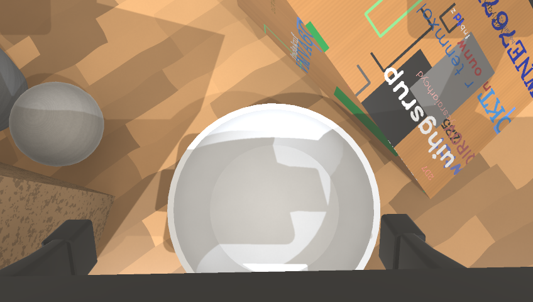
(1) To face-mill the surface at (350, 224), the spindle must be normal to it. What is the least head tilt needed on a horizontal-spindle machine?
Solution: 33°
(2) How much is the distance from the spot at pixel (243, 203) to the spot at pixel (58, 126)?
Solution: 8.9 centimeters
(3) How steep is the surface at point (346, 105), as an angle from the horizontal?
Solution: 90°
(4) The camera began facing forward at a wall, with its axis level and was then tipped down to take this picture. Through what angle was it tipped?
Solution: 79°
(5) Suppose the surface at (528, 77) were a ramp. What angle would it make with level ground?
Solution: 27°
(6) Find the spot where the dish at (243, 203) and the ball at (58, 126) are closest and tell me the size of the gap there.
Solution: 4.5 centimeters
